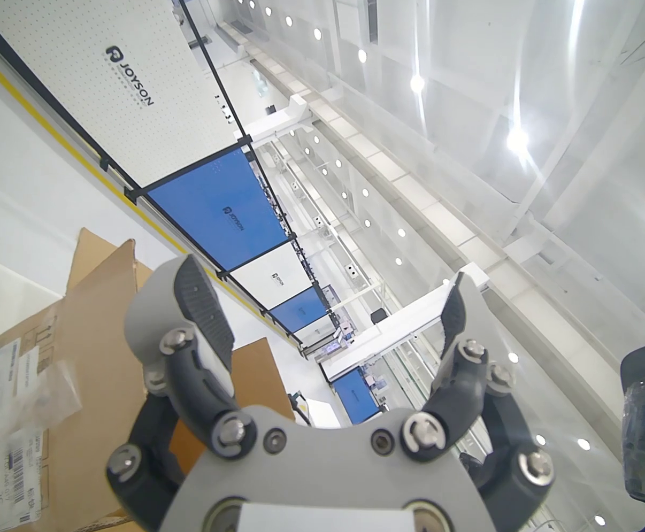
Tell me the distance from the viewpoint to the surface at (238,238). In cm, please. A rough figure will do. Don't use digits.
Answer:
three hundred nineteen centimetres
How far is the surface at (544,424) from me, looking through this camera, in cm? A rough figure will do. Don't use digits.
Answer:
four hundred ninety-four centimetres
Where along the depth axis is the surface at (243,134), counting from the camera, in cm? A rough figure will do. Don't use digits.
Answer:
two hundred thirty-two centimetres
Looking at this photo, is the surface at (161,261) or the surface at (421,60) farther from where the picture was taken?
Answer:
the surface at (421,60)
